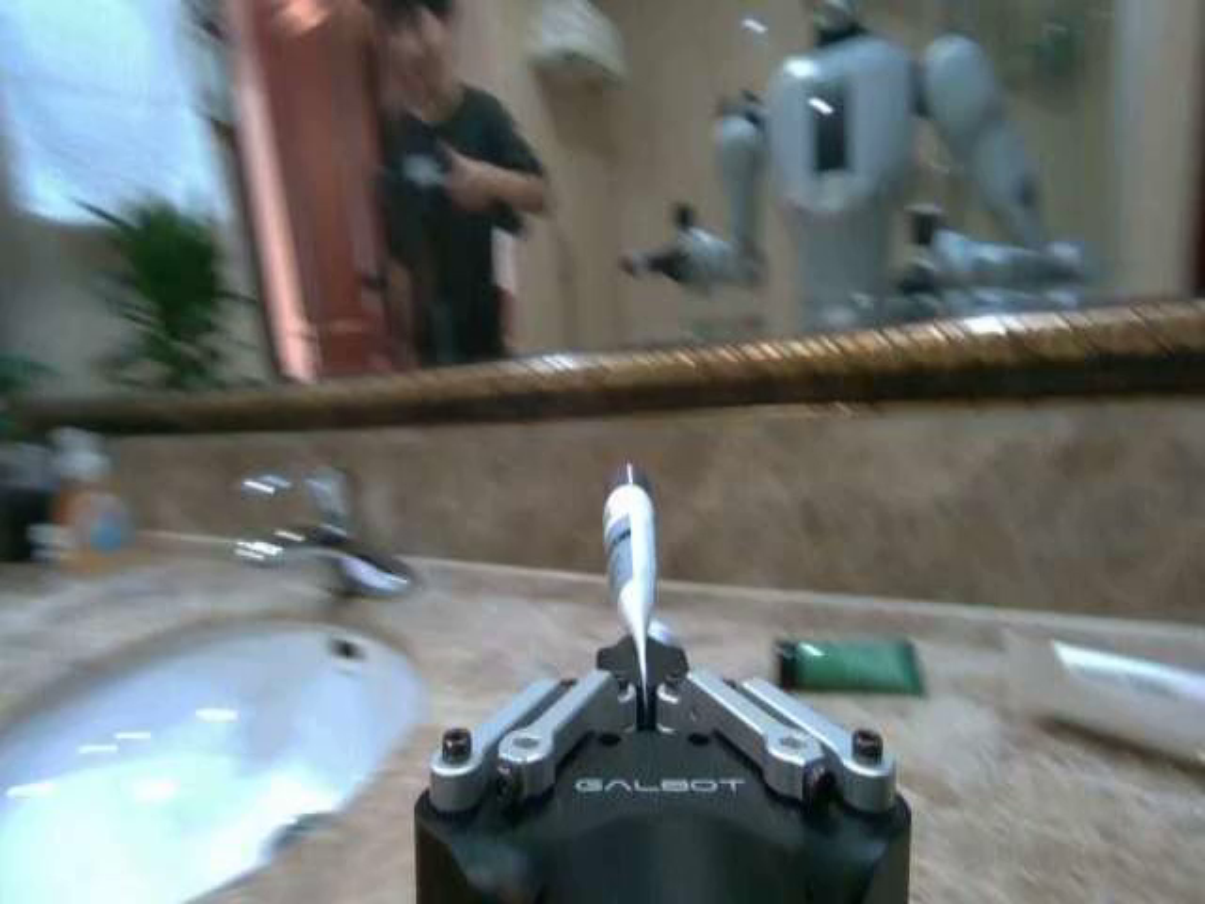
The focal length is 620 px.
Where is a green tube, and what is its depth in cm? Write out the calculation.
Position in the image: (863, 667)
Edge pixels: (776, 667), (917, 667)
Size in the image = 917 − 776 = 141 px
Physical size ≈ 9.7 cm
Depth = focal length × physical size / size in the image = 620 × 9.7 / 141 = 42.7 cm
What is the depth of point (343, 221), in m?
2.51
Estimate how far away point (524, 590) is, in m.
0.66
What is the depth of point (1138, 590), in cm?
45.0
